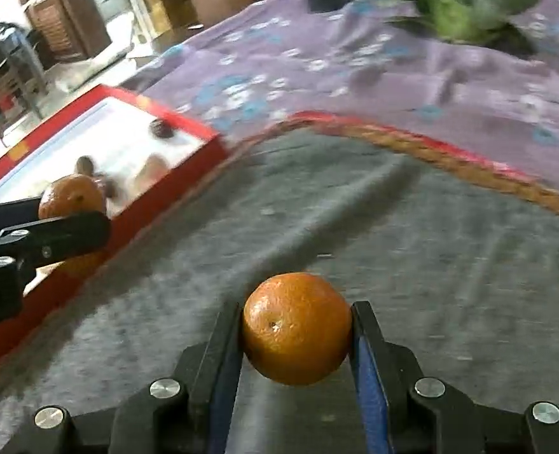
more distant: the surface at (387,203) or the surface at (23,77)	the surface at (23,77)
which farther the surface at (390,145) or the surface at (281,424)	the surface at (390,145)
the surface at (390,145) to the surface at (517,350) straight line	15cm
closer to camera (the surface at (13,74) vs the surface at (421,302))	the surface at (421,302)
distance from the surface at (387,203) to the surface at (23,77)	356cm
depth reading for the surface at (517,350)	15cm
